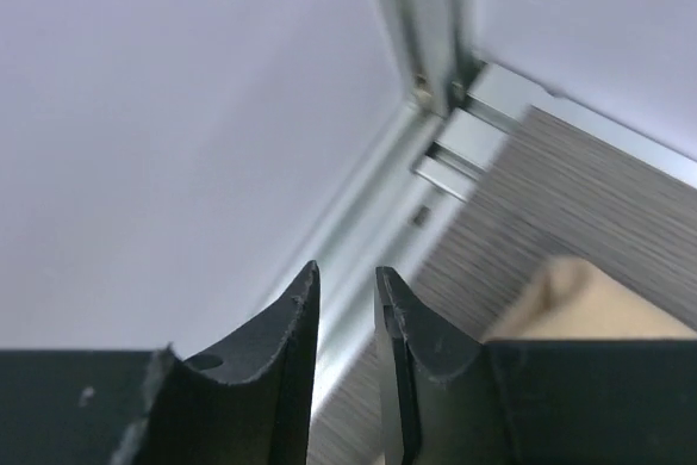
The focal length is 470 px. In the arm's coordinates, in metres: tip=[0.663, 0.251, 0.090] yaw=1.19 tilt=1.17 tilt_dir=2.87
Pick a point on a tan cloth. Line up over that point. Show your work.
Tan cloth: pixel (570, 301)
Spot straight below the gripper: (385, 299)
Gap right in the image: about 0.075 m
Gap up in the image: about -0.004 m
Image right, in the arm's axes = (cos(yaw), sin(yaw)) = (cos(1.19), sin(1.19)) = (0.372, 0.928)
Image up, in the arm's axes = (-sin(yaw), cos(yaw)) = (-0.928, 0.372)
Move = gap right * image right + gap up * image up = 0.075 * (0.372, 0.928) + (-0.004) * (-0.928, 0.372) = (0.032, 0.068) m
Goal = tip + move = (0.663, 0.251) + (0.032, 0.068) = (0.695, 0.319) m
Length of the move = sqrt(0.032^2 + 0.068^2) = 0.075 m
Already lined up (within 0.02 m)? 0.075 >= 0.02, so no
